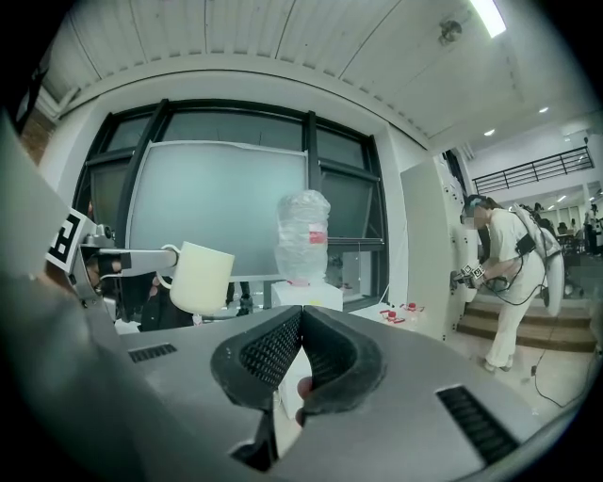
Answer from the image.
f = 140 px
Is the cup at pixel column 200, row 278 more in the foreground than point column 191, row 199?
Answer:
yes
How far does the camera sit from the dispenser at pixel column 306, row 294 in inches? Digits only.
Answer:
23.6
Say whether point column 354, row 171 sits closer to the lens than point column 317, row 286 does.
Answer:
no
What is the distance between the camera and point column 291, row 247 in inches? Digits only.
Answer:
25.2
